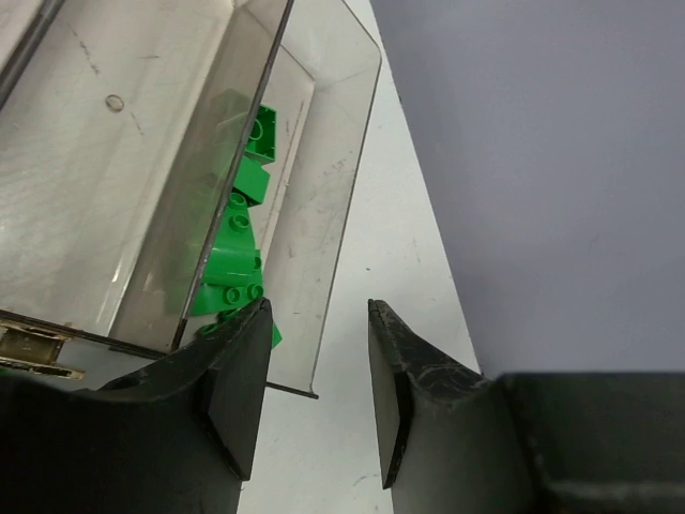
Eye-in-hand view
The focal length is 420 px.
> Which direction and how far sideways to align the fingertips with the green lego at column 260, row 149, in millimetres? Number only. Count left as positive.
+39
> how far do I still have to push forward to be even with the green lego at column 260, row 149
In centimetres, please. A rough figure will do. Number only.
12
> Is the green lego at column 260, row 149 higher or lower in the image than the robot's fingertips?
higher
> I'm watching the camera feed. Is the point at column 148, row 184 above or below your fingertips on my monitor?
above
